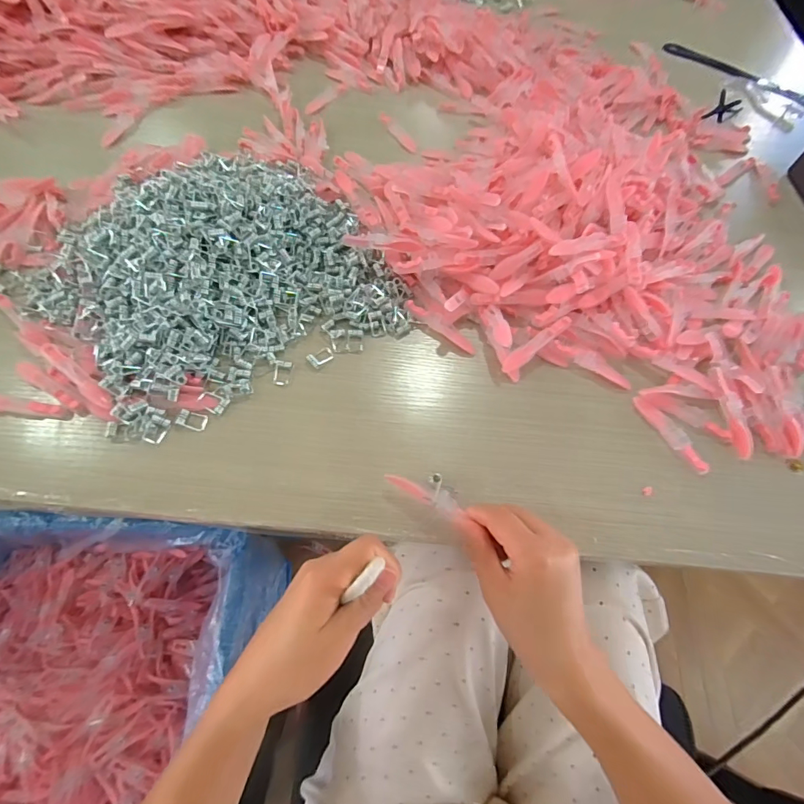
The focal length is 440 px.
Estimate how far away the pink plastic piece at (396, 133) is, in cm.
53.6
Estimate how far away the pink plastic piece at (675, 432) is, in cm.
36.3
